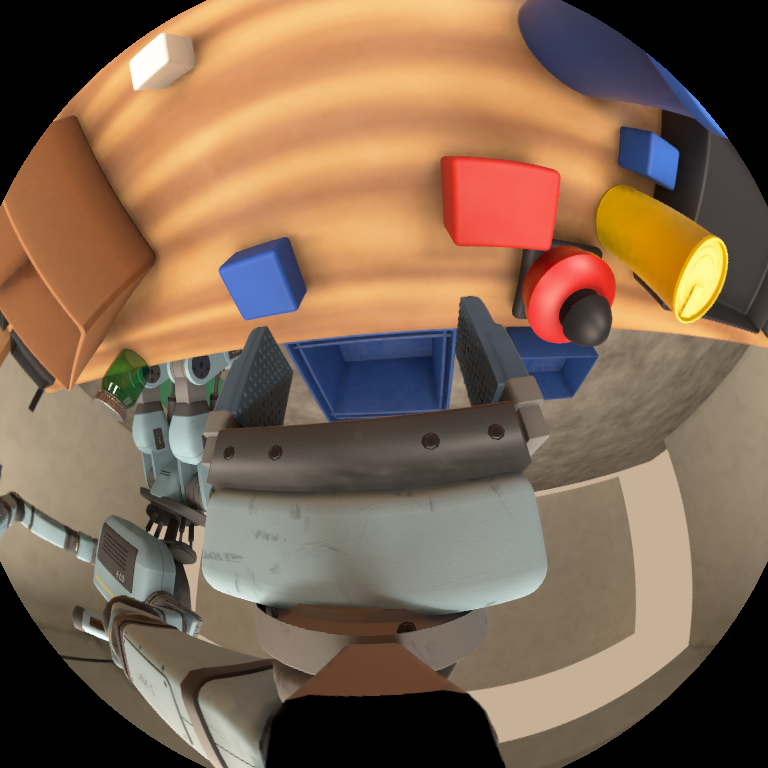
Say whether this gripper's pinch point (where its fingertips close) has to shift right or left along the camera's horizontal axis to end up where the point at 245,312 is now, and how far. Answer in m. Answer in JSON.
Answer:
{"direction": "left", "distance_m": 0.094}

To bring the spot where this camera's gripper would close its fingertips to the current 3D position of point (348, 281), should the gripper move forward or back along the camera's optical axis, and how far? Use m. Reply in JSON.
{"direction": "forward", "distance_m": 0.052}

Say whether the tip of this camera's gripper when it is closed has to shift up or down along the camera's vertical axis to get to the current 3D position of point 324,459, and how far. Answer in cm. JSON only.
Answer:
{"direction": "down", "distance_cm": 4.4}

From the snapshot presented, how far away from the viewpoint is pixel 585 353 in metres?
0.964

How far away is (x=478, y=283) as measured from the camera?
175 millimetres

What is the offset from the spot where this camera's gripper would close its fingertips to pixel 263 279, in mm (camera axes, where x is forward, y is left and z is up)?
(17, 70, 45)

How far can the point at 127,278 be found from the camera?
0.115m

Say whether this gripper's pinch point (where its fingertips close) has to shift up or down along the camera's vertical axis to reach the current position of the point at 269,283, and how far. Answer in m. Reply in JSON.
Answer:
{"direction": "up", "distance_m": 0.042}

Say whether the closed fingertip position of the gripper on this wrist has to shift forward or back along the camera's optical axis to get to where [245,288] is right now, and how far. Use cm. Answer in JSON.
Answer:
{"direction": "forward", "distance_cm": 2.1}

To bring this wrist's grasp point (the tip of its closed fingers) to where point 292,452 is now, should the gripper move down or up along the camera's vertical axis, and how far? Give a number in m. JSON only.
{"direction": "down", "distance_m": 0.043}

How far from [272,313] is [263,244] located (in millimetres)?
51

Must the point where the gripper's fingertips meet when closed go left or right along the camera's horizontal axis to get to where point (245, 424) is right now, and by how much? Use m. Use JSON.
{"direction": "left", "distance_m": 0.047}

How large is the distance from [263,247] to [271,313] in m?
0.049

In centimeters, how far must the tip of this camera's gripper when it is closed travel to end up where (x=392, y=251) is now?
7.6

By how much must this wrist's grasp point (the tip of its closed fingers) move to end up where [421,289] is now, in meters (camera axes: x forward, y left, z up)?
(0.055, -0.038, 0.048)

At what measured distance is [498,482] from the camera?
54mm

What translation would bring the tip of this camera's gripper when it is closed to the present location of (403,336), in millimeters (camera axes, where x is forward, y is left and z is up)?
(656, -70, 124)

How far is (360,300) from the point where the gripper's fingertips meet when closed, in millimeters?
78

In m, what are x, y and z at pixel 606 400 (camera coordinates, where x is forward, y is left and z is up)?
(1.604, -1.915, -0.142)

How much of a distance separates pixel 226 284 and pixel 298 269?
0.177ft
